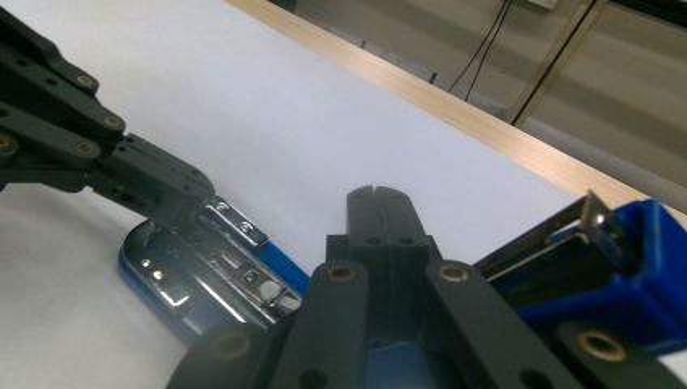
What depth would a depth sensor at the camera report for the point at <375, 175>? Measure in centimeters. Digits only.
Answer: 24.3
Which object has the greater depth, the point at <47, 146> or the point at <26, 308>?
Answer: point at <26, 308>
How far off is the point at <525, 75> from whoever took this picture? Measure in centimeters. Digits only.
Answer: 124.1
Which object has the greater depth, the point at <423, 98> or the point at <362, 180>?
Answer: point at <423, 98>
Distance between the point at <423, 98> and the point at <362, 180> please
Measure in centimeters. Digits only.
Answer: 18.7
What is the depth value of the point at <584, 368>? Measure in centimeters. Digits only.
Answer: 4.8
How far is the point at <47, 146> from the point at <584, 368>? Measure in centimeters. Digits only.
Answer: 15.2
